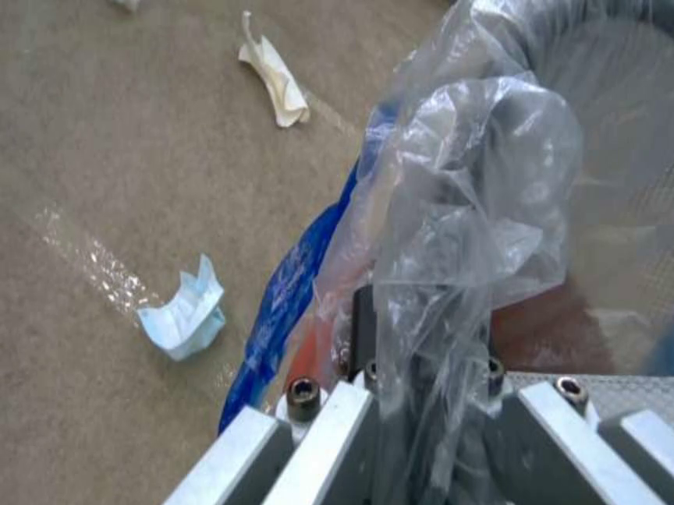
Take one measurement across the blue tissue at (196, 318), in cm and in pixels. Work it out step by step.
Physical size ≈ 7.9 cm
Edge pixels: (175, 293), (214, 339)
Size in pixels = √((214 − 175)² + (339 − 293)²) = 60 px
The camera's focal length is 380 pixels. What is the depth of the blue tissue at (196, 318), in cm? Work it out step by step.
Distance from the camera = focal length × physical size / size in pixels = 380 × 7.9 / 60 = 50.0 cm
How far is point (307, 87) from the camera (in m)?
0.916
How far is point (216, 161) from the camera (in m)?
0.679
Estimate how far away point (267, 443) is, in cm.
7.6
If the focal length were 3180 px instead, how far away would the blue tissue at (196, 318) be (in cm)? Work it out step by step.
Distance from the camera = focal length × physical size / size in pixels = 3180 × 7.9 / 60 = 418.7 cm
